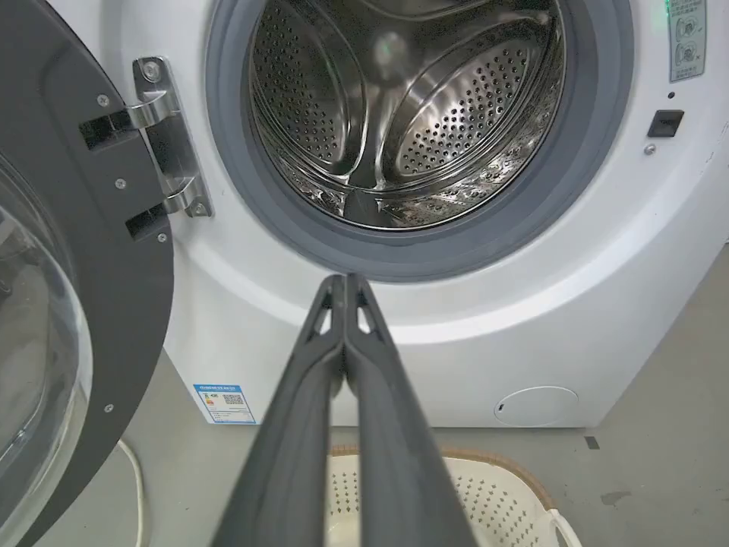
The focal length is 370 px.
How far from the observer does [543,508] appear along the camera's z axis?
14.95 inches

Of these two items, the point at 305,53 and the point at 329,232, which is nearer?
the point at 305,53

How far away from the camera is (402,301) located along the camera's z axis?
0.433m

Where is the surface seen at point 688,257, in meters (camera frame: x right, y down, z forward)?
(0.318, -0.016, 0.364)

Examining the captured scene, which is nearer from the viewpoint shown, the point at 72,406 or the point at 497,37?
the point at 72,406

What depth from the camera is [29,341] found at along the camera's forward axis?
0.266 meters

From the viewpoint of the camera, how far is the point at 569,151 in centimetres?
33.5

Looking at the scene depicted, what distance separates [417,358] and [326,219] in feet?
0.667

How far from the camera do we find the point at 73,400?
0.226 meters

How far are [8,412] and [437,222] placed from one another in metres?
0.437

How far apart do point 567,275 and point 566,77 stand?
192mm

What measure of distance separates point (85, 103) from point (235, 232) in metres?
0.170

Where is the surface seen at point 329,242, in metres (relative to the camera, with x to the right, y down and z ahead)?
(-0.038, -0.034, 0.410)

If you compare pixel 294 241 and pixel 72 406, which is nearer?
pixel 72 406

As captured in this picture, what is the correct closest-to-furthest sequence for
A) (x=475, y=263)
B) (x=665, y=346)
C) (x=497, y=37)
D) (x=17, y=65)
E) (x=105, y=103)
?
(x=17, y=65)
(x=105, y=103)
(x=497, y=37)
(x=475, y=263)
(x=665, y=346)

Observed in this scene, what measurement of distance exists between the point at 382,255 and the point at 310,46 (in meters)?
0.214

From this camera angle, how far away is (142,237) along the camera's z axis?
30.8 cm

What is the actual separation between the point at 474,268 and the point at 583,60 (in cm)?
20.1

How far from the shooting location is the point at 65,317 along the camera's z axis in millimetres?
242

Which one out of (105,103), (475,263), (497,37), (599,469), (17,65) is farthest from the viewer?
(599,469)

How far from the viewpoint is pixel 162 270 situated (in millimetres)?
333

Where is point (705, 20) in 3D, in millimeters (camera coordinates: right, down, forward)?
(244, -182, 263)

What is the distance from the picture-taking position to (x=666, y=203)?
34.0 cm
